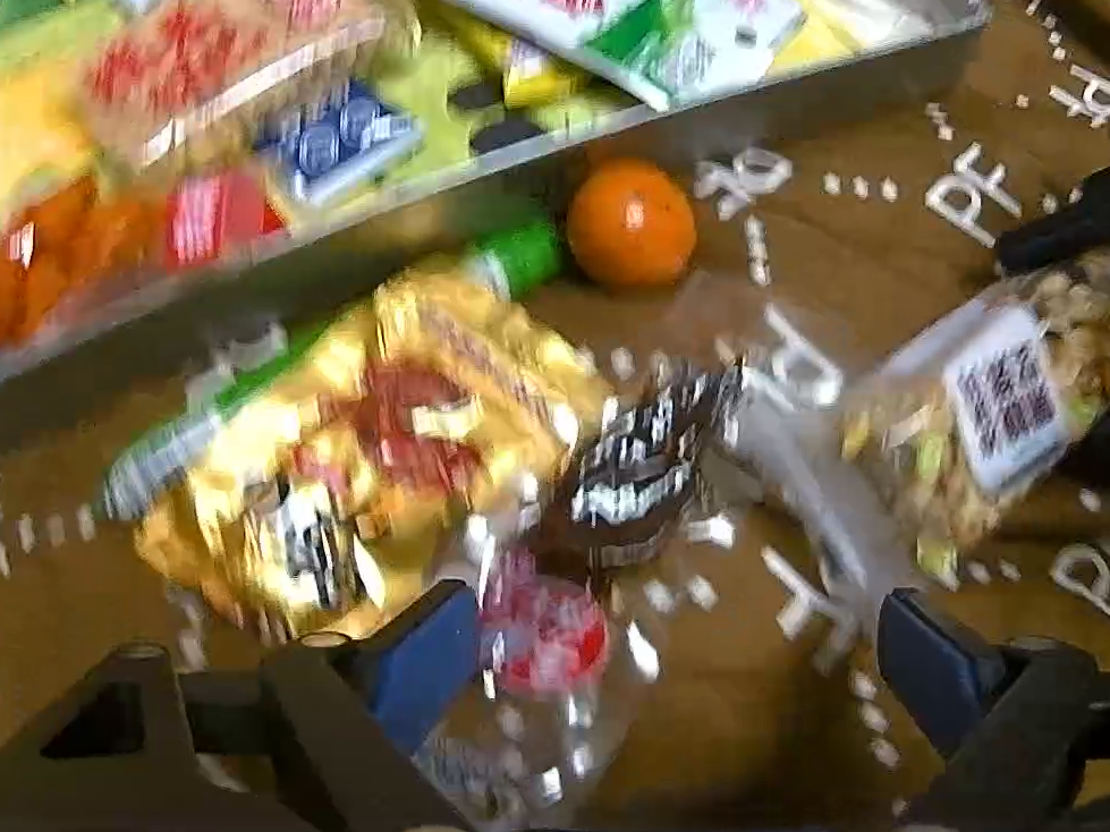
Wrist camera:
need width of the orange mandarin at [632, 222]
~3.3 cm
So which is further, the dark wrapped sweet at [641, 464] or the green-capped tube at [510, 254]?
the green-capped tube
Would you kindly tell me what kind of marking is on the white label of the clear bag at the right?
A QR-like square code
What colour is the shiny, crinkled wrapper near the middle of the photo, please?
Gold, with some red
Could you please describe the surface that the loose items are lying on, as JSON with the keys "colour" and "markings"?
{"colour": "brown", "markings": "white letters and dotted lines"}
Please tell me whether the item at [544, 634] or the orange mandarin at [632, 222] is farther from the camera.
the orange mandarin
how far away is the gold snack bag at [357, 452] from the camera in this shot
~17.0 cm
